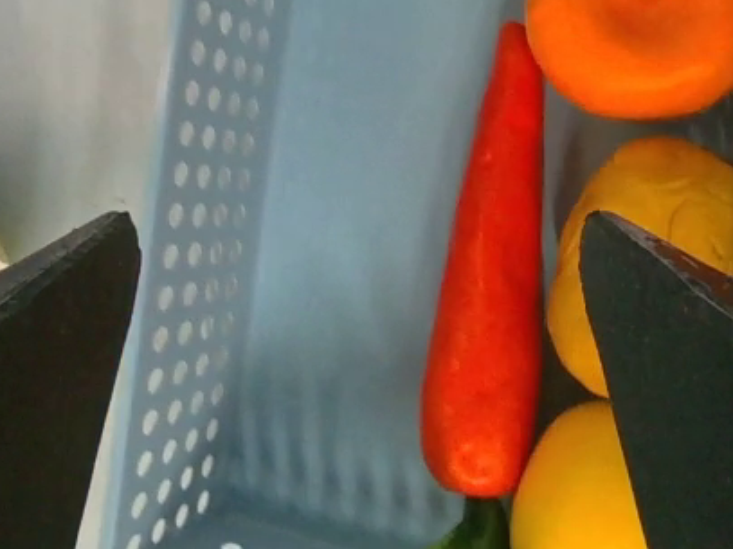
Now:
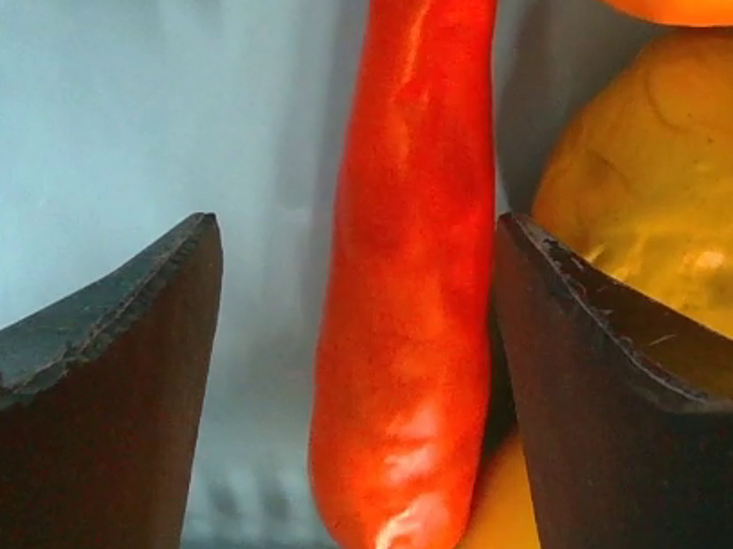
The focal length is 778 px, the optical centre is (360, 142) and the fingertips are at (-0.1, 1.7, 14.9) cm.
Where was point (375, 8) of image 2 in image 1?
[480, 121]
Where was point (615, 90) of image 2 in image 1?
[601, 167]
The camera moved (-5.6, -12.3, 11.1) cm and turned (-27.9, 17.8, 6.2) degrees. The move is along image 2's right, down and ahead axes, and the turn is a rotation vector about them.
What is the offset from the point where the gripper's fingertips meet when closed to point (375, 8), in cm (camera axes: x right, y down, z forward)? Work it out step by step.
In image 1: (480, 121)
Lens distortion: small
With the camera's turn undone = (480, 121) rotated by (27.9, -17.8, -6.2) degrees = (204, -302)
Shift in y = -302 − 8 = -310 px
Pixels from centre = -302 − 142 = -444 px
Depth = (focal length × move down − pixels from centre × move ahead) ÷ shift = (778 × (-12.3) − (-444) × 11.1) ÷ (-310) = (-9569.4 − (-4928.4)) ÷ (-310) = -4641 ÷ (-310) = 15.0 cm
Right of the camera = (x − centre x) × depth ÷ focal length = (375 − 360) × 15.0 ÷ 778 = 0.3 cm
Down from the camera = (y − centre y) × depth ÷ focal length = (8 − 142) × 15.0 ÷ 778 = -2.6 cm
Offset = (right, down, depth) − fingertips = (0.3, -2.6, 15.0) − (-0.1, 1.7, 14.9) = (0.4, -4.3, 0.1) cm
Between the fingers? no
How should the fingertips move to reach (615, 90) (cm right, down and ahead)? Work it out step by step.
In image 1: (601, 167)
Lens distortion: small
With the camera's turn undone = (601, 167) rotated by (27.9, -17.8, -6.2) degrees = (340, -248)
Shift in y = -248 − 90 = -338 px
Pixels from centre = -248 − 142 = -390 px
Depth = (focal length × move down − pixels from centre × move ahead) ÷ shift = (778 × (-12.3) − (-390) × 11.1) ÷ (-338) = (-9569.4 − (-4329)) ÷ (-338) = -5240.4 ÷ (-338) = 15.5 cm
Right of the camera = (x − centre x) × depth ÷ focal length = (615 − 360) × 15.5 ÷ 778 = 5.1 cm
Down from the camera = (y − centre y) × depth ÷ focal length = (90 − 142) × 15.5 ÷ 778 = -1.0 cm
Offset = (right, down, depth) − fingertips = (5.1, -1.0, 15.5) − (-0.1, 1.7, 14.9) = (5.2, -2.7, 0.6) cm
Between the fingers? no
